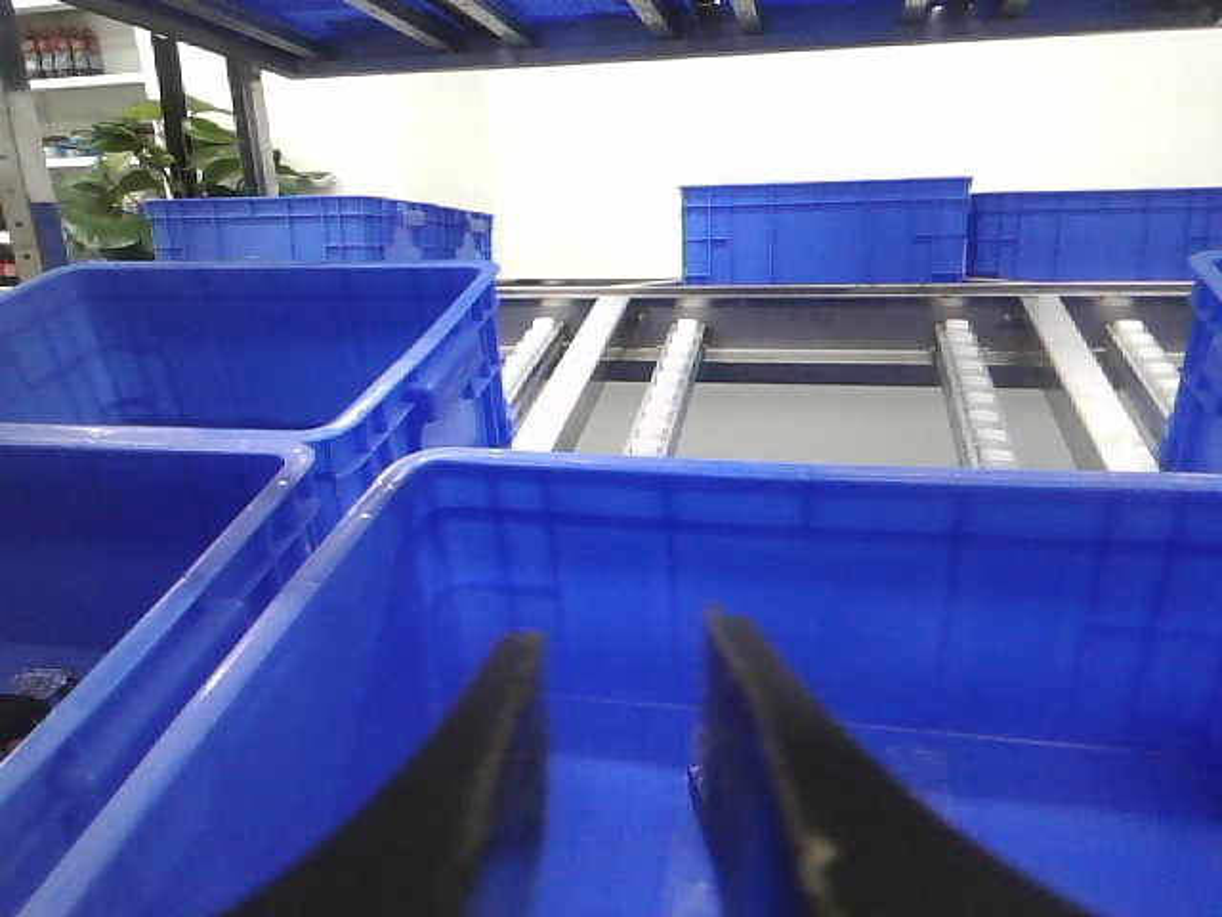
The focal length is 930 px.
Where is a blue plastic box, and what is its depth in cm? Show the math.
Position in the image: (825, 230)
Opposite edges: (684, 233), (966, 229)
Size in the image = √((966 − 684)² + (233 − 229)²) = 282 px
True size ≈ 36.8 cm
Depth = focal length × true size / size in the image = 930 × 36.8 / 282 = 121.4 cm
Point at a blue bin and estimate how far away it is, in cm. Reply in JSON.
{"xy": [146, 549], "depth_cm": 53.8}
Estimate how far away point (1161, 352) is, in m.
0.86
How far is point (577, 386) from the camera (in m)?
0.88
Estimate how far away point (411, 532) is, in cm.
47.3
